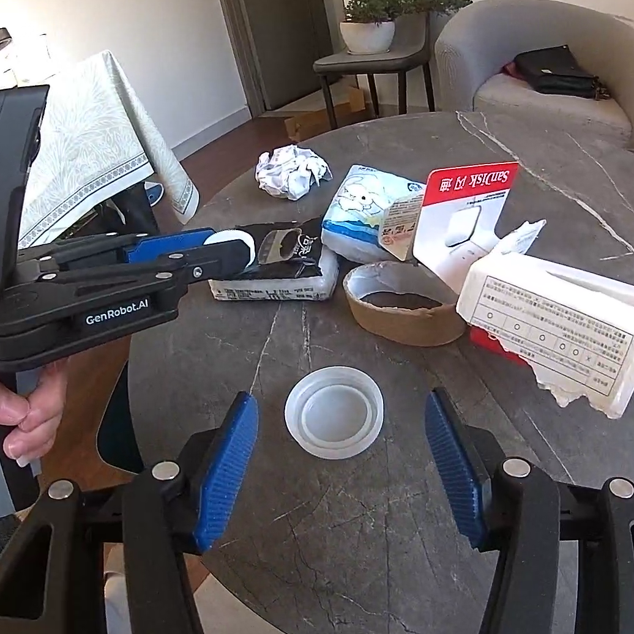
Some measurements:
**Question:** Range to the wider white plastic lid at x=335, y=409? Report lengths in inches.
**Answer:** ~6.2 inches.

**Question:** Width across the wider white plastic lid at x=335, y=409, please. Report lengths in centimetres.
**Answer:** ~4.1 centimetres.

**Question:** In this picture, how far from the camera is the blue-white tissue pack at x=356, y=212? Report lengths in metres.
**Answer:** ~0.206 metres.

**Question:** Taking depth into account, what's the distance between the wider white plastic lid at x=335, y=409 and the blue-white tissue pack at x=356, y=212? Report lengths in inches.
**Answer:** ~4.2 inches.

